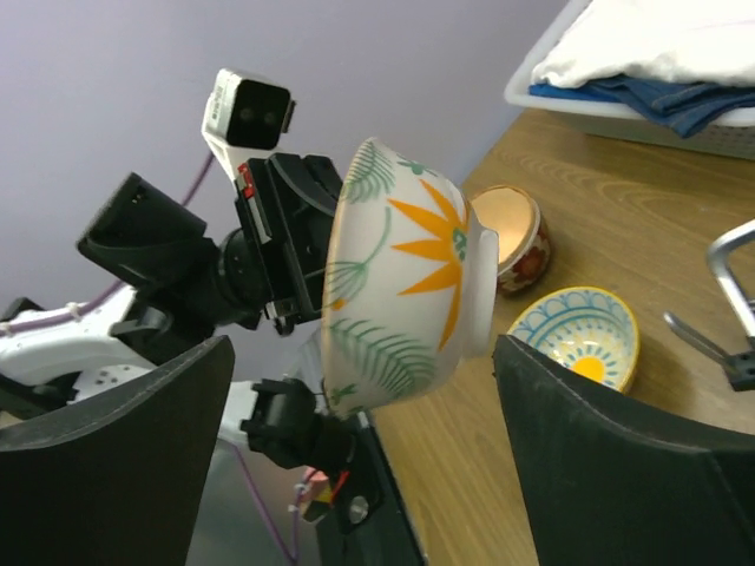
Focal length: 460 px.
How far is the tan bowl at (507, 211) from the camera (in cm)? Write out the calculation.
True size ≈ 11.7 cm
Edge pixels: (499, 185), (530, 284)
Apparent size = √((530 - 499)² + (284 - 185)²) = 104 px
Depth = focal length × true size / apparent size = 460 × 11.7 / 104 = 51.8 cm
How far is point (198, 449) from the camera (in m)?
0.122
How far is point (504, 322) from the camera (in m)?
0.516
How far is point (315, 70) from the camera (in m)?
0.652
